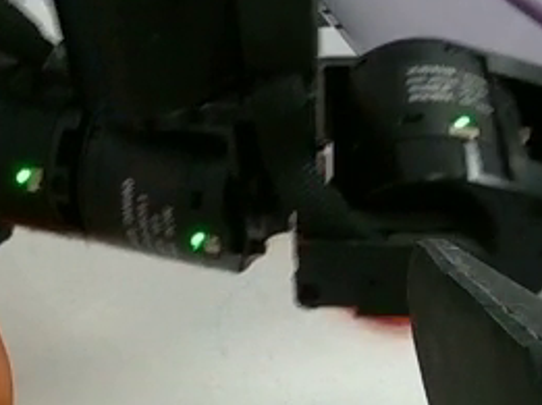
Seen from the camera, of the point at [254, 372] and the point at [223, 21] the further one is the point at [254, 372].
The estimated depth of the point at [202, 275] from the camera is 65.4 cm.
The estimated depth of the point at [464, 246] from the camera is 22.0 cm.
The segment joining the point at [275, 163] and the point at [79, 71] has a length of 5.5 cm.
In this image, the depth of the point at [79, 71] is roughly 20.3 cm.
